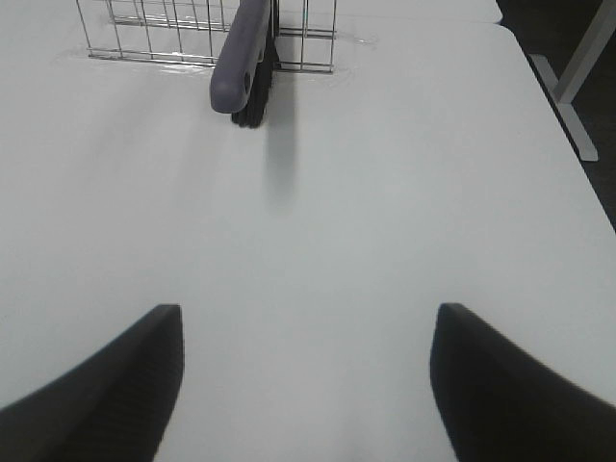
Prompt: does the camera sit more than 0.48 metres from point (497, 77)
(yes/no)
Response: yes

Prompt: does the camera sit more than 0.6 metres from point (329, 435)
(yes/no)
Response: no

Prompt: does the camera sit more than 0.6 metres from point (69, 226)
(yes/no)
Response: no

